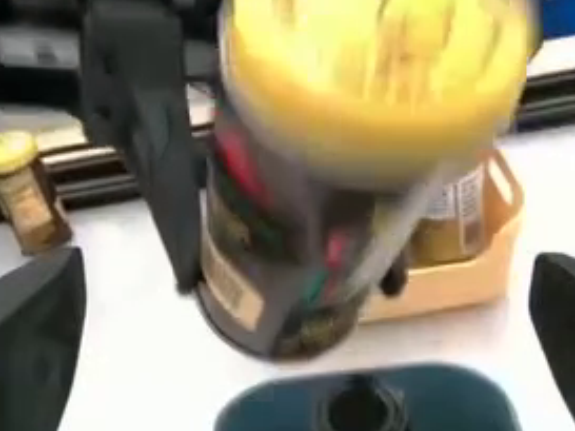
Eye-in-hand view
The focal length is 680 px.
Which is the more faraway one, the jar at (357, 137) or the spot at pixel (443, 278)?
spot at pixel (443, 278)
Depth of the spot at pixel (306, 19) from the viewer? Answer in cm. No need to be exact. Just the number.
11
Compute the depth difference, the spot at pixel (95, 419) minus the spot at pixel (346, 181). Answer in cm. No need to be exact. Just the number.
36
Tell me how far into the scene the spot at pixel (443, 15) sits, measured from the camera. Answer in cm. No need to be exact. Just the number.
11
